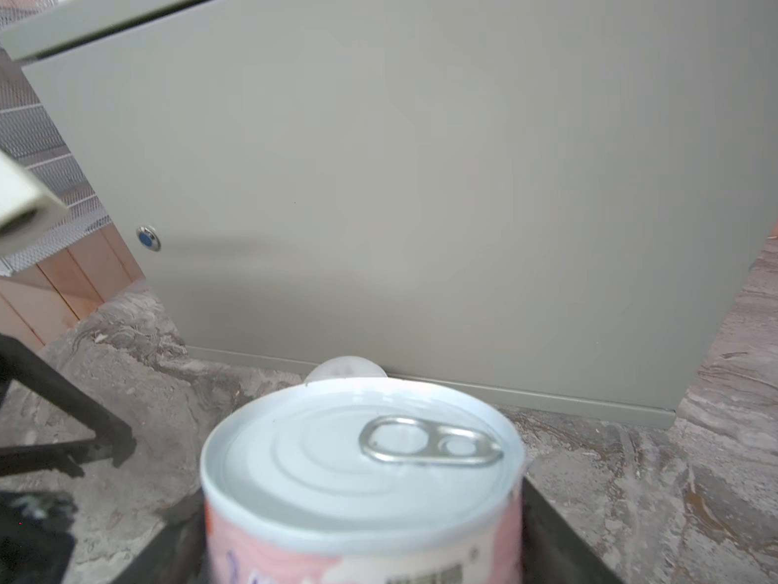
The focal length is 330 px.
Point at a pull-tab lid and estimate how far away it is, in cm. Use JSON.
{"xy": [361, 463], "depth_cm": 7.6}
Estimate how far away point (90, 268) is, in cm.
68.0
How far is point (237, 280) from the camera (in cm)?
34.7
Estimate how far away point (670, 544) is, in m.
0.221
